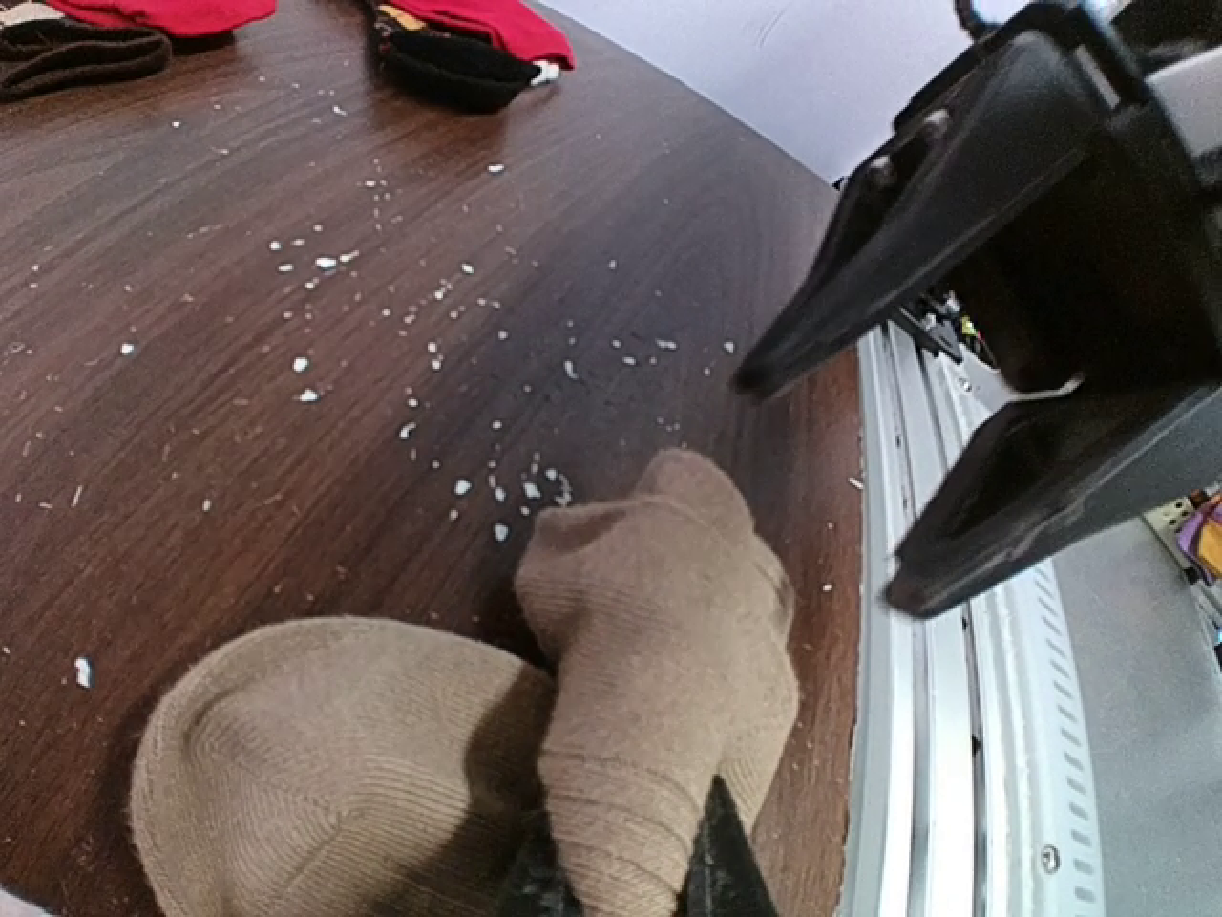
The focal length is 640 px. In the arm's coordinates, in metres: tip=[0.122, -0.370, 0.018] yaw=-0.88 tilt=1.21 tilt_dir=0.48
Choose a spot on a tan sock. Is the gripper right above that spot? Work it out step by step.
Tan sock: at (659, 602)
Going straight down, the gripper lands at: (634, 805)
Error right in the picture ≈ -0.007 m (measured in the arm's xy plane; from this camera angle, the point appears right of the landing spot)
Error up in the picture ≈ 0.026 m
Picture right, in the arm's axes = (cos(yaw), sin(yaw)) = (cos(-0.88), sin(-0.88)) = (0.637, -0.771)
Picture up, in the arm's axes = (-sin(yaw), cos(yaw)) = (0.771, 0.637)
Move = error right · picture right + error up · picture up = -0.007 · (0.637, -0.771) + 0.026 · (0.771, 0.637) = (0.016, 0.022) m
New position = tip + move = (0.122, -0.370) + (0.016, 0.022) = (0.138, -0.348) m
Distance to move = √(0.016² + 0.022²) = 0.027 m
Lined up (within 0.02 m)? 0.027 ≥ 0.02, so no
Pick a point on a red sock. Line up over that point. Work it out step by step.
Red sock: at (516, 29)
Going straight down, the gripper lands at: (634, 805)
Error right in the picture ≈ -0.082 m
Error up in the picture ≈ 0.357 m
Picture right, in the arm's axes = (cos(yaw), sin(yaw)) = (cos(-0.88), sin(-0.88)) = (0.637, -0.771)
Picture up, in the arm's axes = (-sin(yaw), cos(yaw)) = (0.771, 0.637)
Move = error right · picture right + error up · picture up = -0.082 · (0.637, -0.771) + 0.357 · (0.771, 0.637) = (0.223, 0.291) m
New position = tip + move = (0.122, -0.370) + (0.223, 0.291) = (0.345, -0.079) m
Distance to move = √(0.223² + 0.291²) = 0.367 m
Lined up before the move (within 0.02 m)? 0.367 ≥ 0.02, so no
